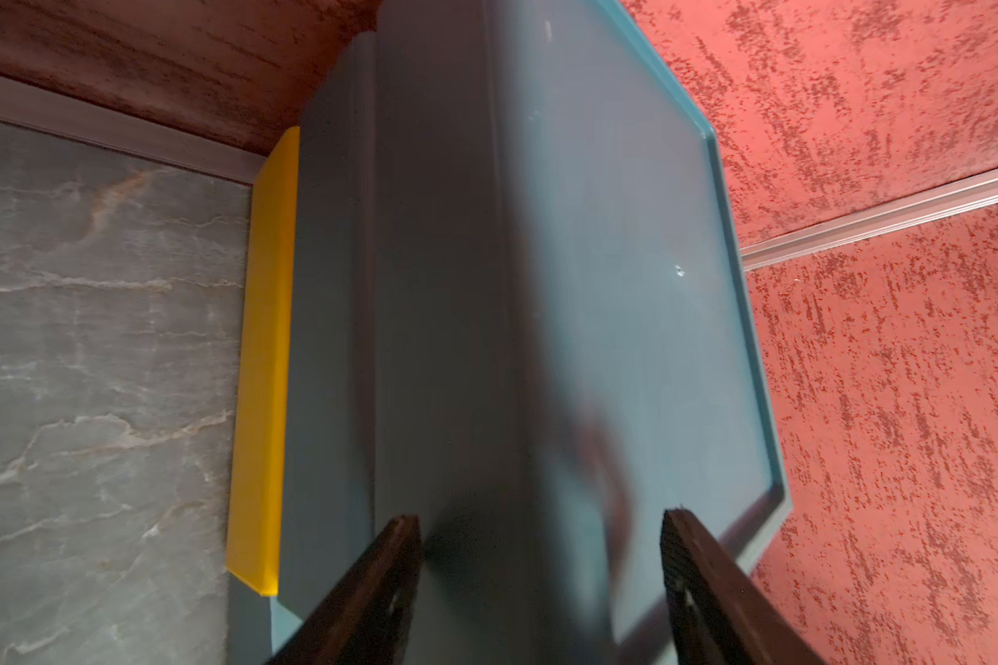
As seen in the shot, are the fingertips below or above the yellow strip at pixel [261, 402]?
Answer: below
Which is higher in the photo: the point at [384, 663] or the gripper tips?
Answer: the gripper tips
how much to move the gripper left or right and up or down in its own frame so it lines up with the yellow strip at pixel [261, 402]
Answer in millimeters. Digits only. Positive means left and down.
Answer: +130, +34
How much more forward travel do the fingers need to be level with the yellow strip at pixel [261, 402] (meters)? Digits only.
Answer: 0.084
